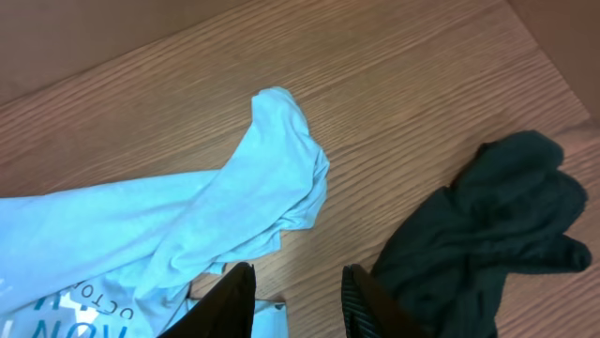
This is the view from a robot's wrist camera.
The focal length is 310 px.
**Which horizontal direction in the frame leads the black garment at <482, 233> to the light blue garment at <127, 236>?**
Left.

**Would the fingertips stop short of the light blue garment at <127, 236> with the gripper advancing 12 centimetres? Answer yes or no.**
Yes.

